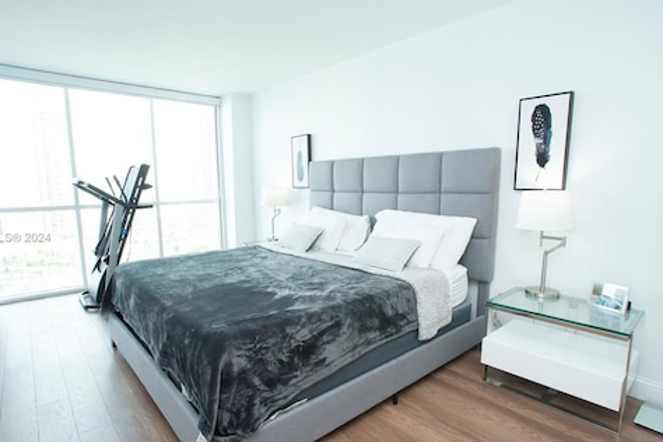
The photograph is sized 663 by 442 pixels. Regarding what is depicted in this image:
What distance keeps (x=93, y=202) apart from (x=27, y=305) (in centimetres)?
139

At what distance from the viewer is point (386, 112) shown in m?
3.53

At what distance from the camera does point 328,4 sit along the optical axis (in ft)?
8.72

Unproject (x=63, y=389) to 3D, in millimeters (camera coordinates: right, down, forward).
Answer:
(-1788, 1126, 2254)

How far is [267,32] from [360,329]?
2598 mm

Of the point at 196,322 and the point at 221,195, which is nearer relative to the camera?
the point at 196,322

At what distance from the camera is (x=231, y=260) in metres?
2.99

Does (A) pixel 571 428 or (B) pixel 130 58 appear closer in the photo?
(A) pixel 571 428

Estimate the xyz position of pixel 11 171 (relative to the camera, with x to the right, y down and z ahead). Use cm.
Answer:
(-364, -56, 395)

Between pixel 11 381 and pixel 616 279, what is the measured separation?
4089 millimetres

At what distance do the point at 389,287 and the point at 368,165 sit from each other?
5.55 ft

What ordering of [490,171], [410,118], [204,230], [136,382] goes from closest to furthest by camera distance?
[136,382] < [490,171] < [410,118] < [204,230]

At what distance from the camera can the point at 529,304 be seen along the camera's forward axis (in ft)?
7.65

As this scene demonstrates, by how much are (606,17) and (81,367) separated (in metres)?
4.23

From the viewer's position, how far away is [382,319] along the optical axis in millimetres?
2040

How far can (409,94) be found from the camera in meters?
3.34

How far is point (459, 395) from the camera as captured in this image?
2266 millimetres

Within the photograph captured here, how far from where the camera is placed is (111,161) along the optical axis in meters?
4.60

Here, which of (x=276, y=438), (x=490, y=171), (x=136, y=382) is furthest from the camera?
(x=490, y=171)

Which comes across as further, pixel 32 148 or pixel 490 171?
pixel 32 148

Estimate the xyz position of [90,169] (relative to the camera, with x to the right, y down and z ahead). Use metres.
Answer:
(-3.05, -0.63, 4.42)

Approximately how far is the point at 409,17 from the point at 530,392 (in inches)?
112

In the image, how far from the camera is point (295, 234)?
3560 millimetres
